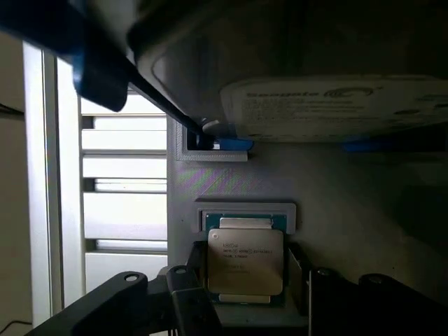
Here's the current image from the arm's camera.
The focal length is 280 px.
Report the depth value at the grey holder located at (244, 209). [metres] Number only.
0.152

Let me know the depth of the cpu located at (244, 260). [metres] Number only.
0.146

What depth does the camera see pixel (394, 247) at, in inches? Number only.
6.3

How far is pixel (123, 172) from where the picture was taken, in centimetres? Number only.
17.2

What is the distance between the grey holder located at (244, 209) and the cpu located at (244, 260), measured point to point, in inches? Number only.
1.1

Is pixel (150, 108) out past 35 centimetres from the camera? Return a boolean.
false

